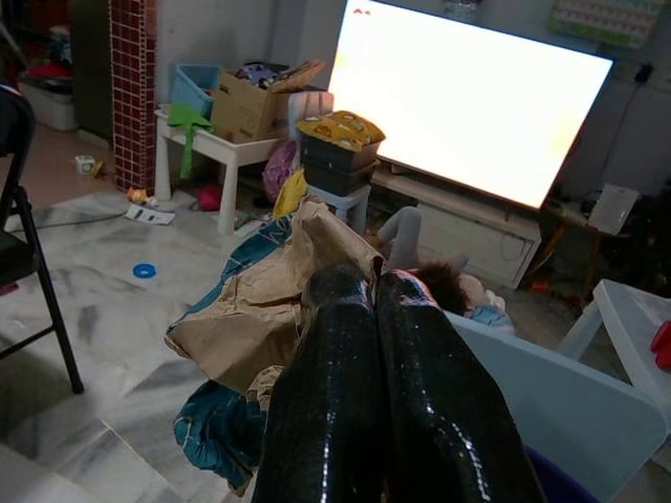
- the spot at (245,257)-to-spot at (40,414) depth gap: 77.5 centimeters
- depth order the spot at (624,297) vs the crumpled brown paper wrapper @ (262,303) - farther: the spot at (624,297)
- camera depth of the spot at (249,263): 13.8 centimeters
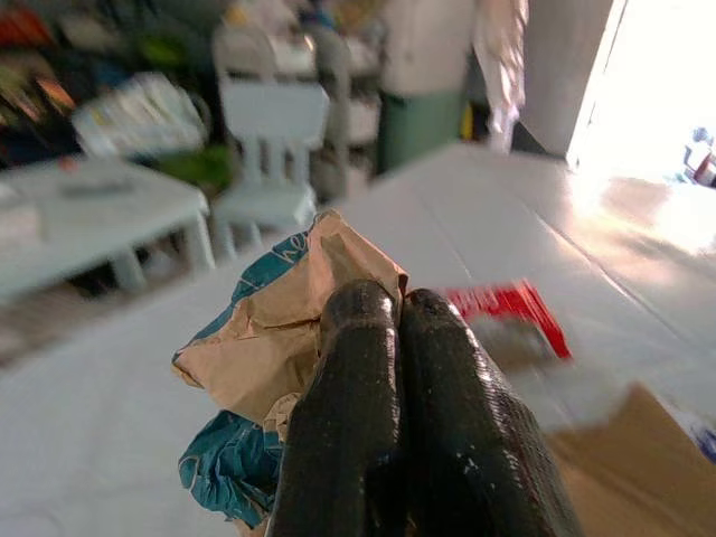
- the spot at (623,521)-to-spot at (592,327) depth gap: 14.4 centimeters
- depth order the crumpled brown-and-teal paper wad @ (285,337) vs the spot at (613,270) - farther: the spot at (613,270)
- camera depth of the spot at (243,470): 10.6 centimeters
